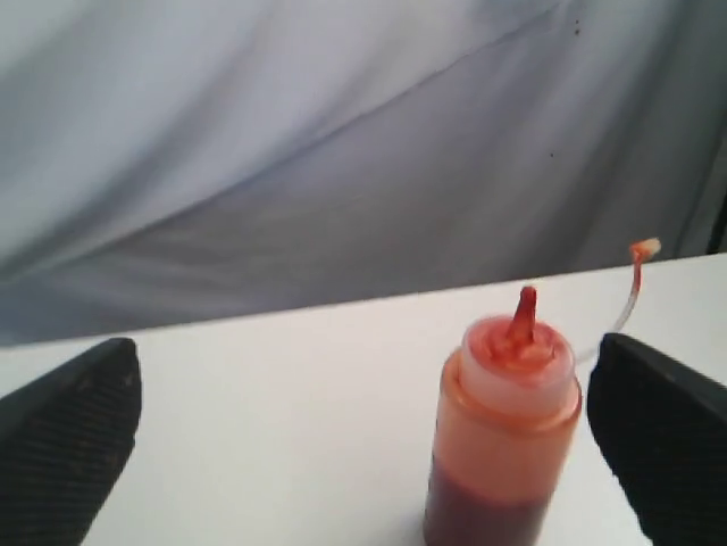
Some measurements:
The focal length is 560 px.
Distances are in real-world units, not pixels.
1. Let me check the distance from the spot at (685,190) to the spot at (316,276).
about 99.7 cm
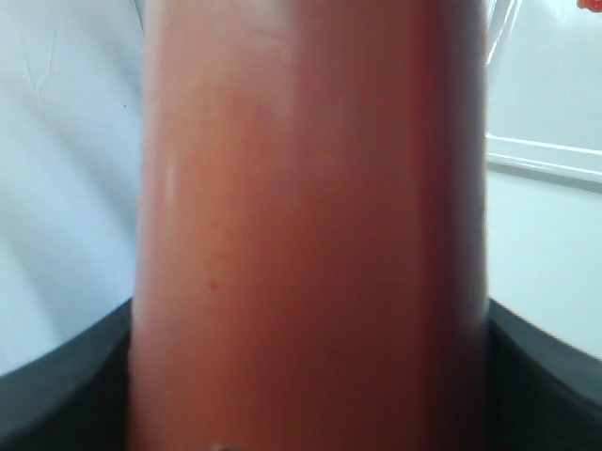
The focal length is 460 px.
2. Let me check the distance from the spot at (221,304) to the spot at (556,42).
about 33.6 cm
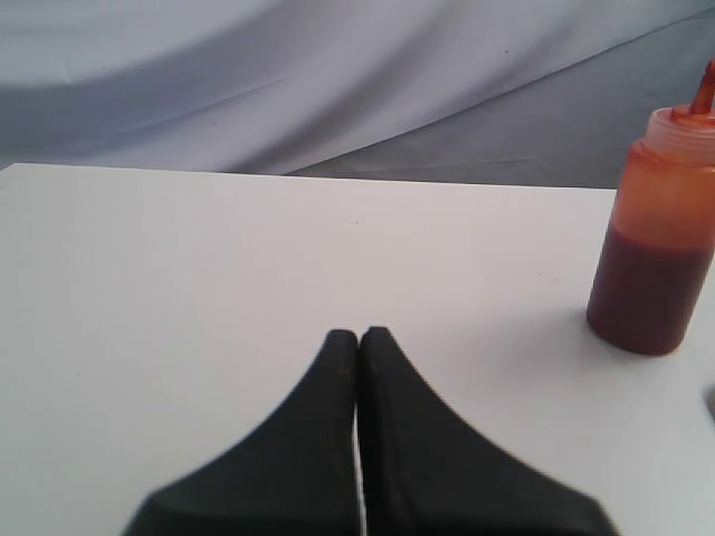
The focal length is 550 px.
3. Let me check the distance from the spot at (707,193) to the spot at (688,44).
about 100.1 cm
